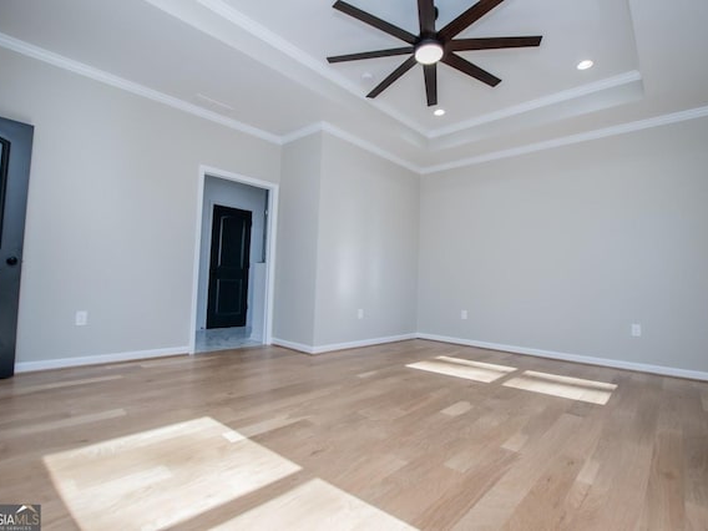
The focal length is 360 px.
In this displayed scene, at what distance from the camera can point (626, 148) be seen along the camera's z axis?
359 centimetres

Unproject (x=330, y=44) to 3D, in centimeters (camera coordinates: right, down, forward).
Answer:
(-19, -180, 291)

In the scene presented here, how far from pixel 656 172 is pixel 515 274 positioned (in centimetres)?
165

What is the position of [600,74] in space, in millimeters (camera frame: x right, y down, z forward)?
(2178, -1692, 3125)

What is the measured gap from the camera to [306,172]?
4120 mm

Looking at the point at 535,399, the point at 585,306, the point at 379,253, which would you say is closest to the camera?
the point at 535,399

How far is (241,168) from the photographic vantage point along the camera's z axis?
404 cm

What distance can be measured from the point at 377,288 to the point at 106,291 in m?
2.86

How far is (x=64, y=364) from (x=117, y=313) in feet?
1.72

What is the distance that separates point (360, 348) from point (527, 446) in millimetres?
2631

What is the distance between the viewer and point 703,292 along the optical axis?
10.3 feet

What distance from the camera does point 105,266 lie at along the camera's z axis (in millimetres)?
3123

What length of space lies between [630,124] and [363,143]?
2789 mm

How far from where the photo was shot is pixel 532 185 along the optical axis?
4189 mm

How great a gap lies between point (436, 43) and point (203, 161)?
255 centimetres

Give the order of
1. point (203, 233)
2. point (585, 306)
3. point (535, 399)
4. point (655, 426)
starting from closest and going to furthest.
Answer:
point (655, 426), point (535, 399), point (585, 306), point (203, 233)

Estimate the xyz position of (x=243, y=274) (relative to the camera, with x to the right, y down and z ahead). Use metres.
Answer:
(-1.85, 0.15, 6.04)

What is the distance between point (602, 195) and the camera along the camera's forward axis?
146 inches

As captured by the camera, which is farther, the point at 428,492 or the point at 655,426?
the point at 655,426

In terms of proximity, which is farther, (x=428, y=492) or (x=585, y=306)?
(x=585, y=306)

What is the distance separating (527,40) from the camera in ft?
7.54

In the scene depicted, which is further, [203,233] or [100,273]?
[203,233]

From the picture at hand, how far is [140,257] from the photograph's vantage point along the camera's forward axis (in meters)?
3.33
